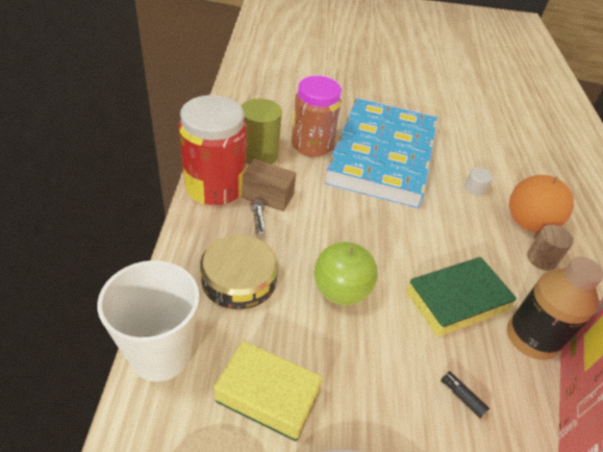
Distance of the bolt at (x=258, y=218) from the lens in cm? I'd say 62.2 cm.
Distance of point (x=31, y=166) from the lens in cm? I'd say 84.9 cm.
Distance of point (x=180, y=183) from the lens in cm? I'd say 67.3 cm.
Distance of the cylinder at (x=262, y=129) from the lens in cm? I'd say 66.8 cm.
Distance of the can at (x=239, y=272) from the lens in cm? I'd say 53.4 cm.
Distance of point (x=442, y=154) from the lens in cm? I'd say 77.5 cm.
how far away is point (x=178, y=255) from the camera in this shot
(Unit: cm) Depth: 58.7 cm.
